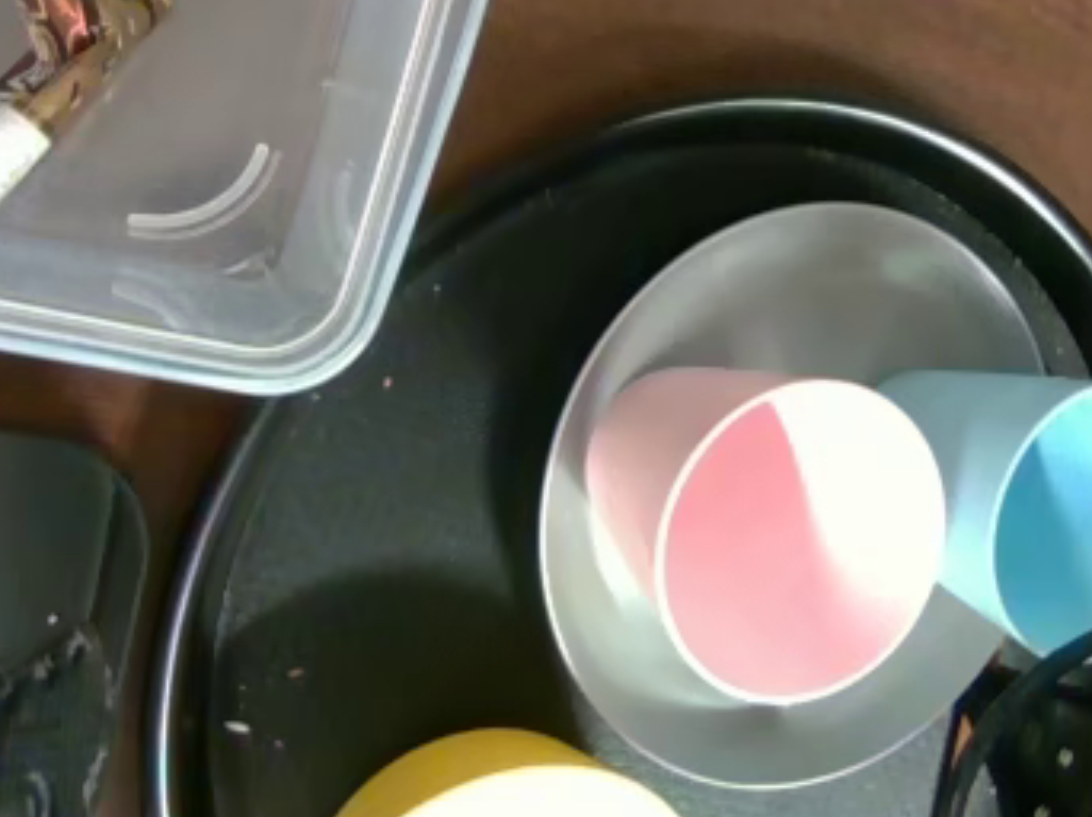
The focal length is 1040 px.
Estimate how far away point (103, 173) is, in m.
0.257
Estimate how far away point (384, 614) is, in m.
0.297
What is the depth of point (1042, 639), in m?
0.281
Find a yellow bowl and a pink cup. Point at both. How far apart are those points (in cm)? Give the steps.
Yellow bowl: at (490, 802), depth ≈ 26.3 cm
Pink cup: at (761, 473), depth ≈ 24.7 cm
Offset in the image plane ≈ 11.0 cm
Depth offset = 26.3 - 24.7 = 1.6 cm
Straight-line distance = √(offset in the image plane² + depth offset²) = √(11.0² + 1.6²) = 11.1 cm
